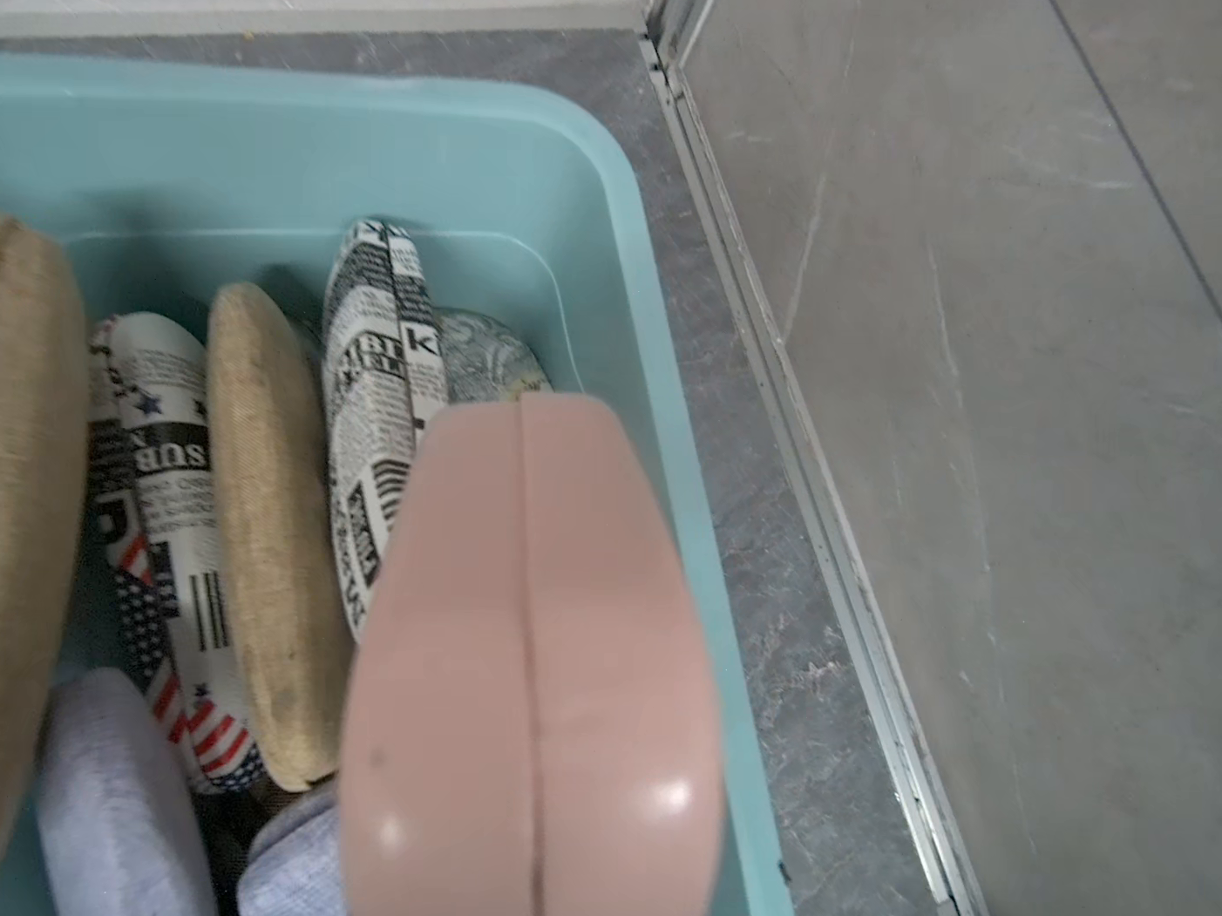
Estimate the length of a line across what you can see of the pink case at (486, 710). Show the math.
Actual size ≈ 3.9 cm
Edges: (347, 710), (719, 710)
Size in pixels = 719 - 347 = 372 px
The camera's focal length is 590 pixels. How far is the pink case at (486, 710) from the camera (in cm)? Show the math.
Depth = focal length × actual size / size in pixels = 590 × 3.9 / 372 = 6.2 cm
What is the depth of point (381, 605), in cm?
6.6
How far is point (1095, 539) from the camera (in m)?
0.295
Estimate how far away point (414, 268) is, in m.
0.201
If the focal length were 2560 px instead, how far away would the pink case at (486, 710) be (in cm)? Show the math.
Depth = focal length × actual size / size in pixels = 2560 × 3.9 / 372 = 26.8 cm
